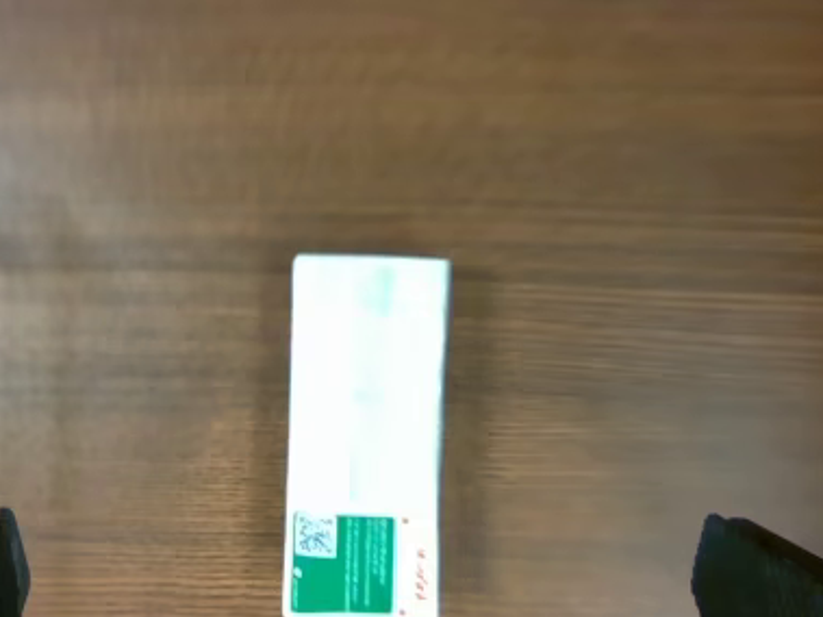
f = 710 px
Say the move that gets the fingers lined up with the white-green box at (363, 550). 0.005 m left, 0.103 m down.
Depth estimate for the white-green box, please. About 0.231 m.
